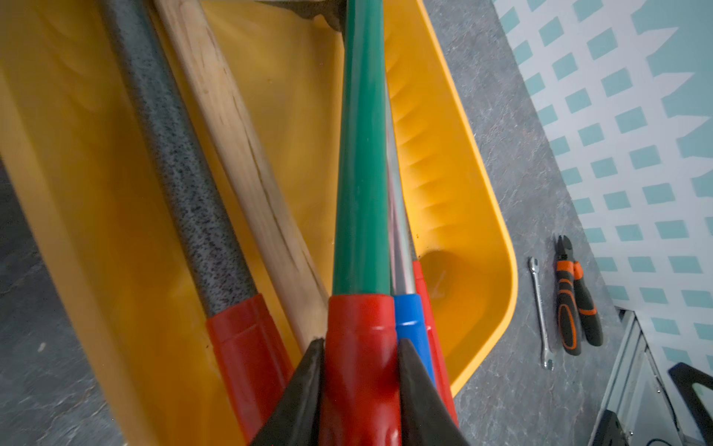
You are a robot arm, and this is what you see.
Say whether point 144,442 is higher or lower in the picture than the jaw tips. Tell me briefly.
In the picture, point 144,442 appears lower than the jaw tips.
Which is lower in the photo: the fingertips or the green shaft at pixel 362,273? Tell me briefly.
In the photo, the fingertips appear lower than the green shaft at pixel 362,273.
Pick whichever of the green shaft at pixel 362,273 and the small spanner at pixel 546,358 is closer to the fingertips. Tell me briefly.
The green shaft is the closer one.
